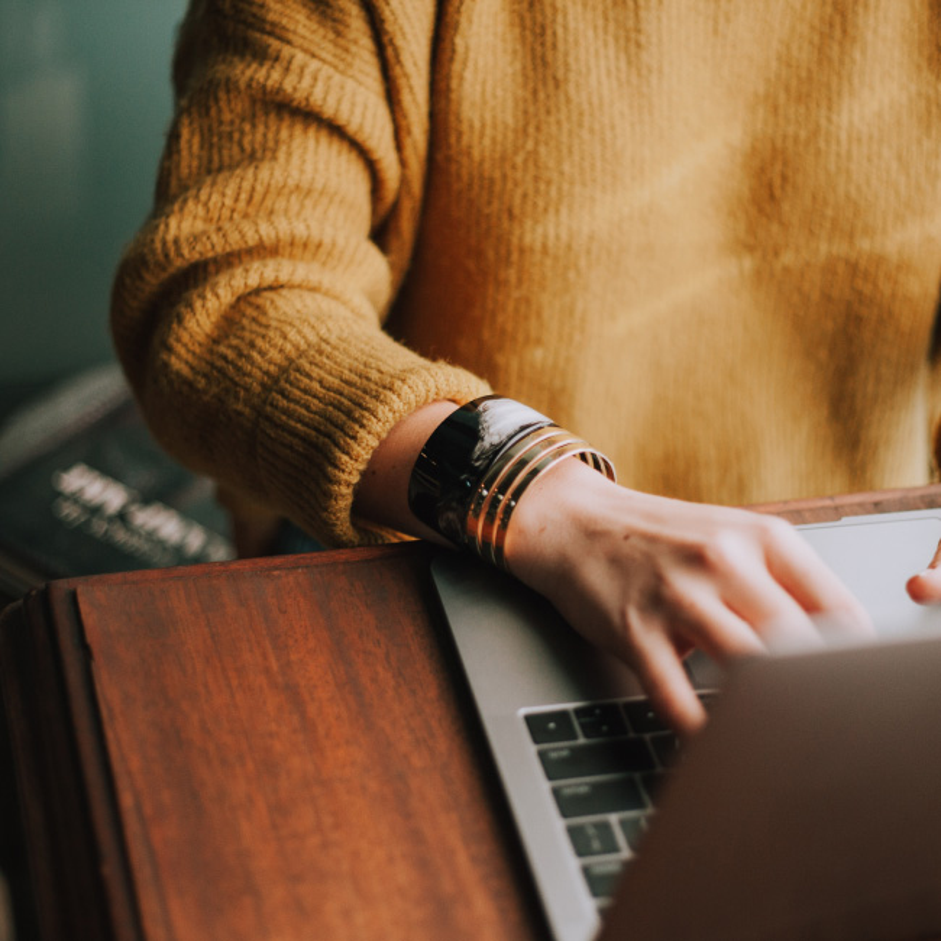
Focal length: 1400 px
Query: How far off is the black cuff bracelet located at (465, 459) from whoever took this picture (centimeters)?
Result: 57.1 centimeters.
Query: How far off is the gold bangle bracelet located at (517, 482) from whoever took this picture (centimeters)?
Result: 56.3 centimeters.
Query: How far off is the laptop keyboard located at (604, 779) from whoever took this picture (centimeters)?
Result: 48.2 centimeters.
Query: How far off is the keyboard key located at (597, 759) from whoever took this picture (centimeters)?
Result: 48.8 centimeters.
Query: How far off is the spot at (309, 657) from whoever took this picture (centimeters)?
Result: 51.6 centimeters.
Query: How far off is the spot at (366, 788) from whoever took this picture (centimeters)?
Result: 47.7 centimeters.
